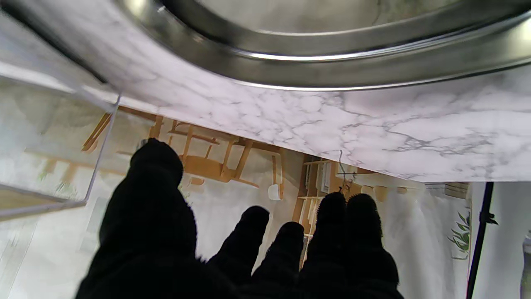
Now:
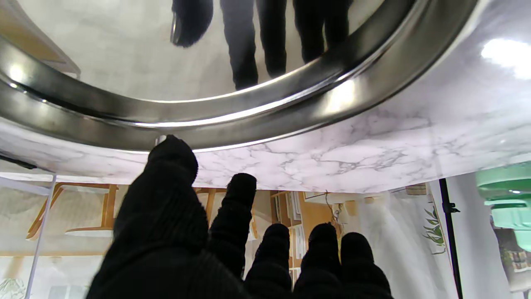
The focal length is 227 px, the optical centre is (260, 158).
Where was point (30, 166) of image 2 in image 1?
[103, 80]
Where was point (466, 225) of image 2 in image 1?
[495, 240]
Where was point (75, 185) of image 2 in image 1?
[127, 112]
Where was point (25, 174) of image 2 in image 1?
[94, 89]
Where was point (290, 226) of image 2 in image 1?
[315, 197]
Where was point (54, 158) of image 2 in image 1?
[128, 76]
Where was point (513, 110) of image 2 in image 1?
out of view
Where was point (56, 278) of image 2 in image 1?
[103, 190]
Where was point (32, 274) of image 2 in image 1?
[93, 179]
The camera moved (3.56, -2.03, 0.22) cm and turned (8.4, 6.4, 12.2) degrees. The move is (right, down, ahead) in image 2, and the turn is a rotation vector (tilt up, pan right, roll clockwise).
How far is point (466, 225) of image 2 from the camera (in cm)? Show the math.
Same point in image 1: (495, 240)
Lens distortion: small
Corrected for the turn = (495, 240) rotated by (-8.4, -6.4, -12.2) degrees = (471, 221)
Parallax in x = 471 - 466 = 5 px, too small to triangulate
Estimated depth: about 116.2 cm
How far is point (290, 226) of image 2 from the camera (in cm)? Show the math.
Same point in image 1: (315, 197)
Lens distortion: small
Corrected for the turn = (315, 197) rotated by (-8.4, -6.4, -12.2) degrees = (301, 221)
Parallax in x = 301 - 290 = 11 px
Pixels from centre = 301 - 260 = 41 px
Depth = (focal length * move right - pixels from centre * move ahead) / parallax = (227 * 3.56 - 41 * 0.22) / 11 = (808.12 - 9.02) / 11 = 799.1 / 11 = 72.6 cm
